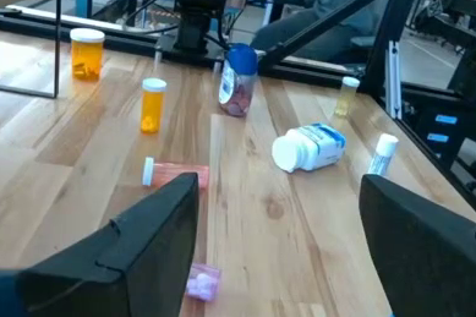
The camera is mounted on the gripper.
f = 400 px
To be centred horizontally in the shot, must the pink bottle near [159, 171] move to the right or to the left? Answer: right
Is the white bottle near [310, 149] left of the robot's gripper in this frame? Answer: no
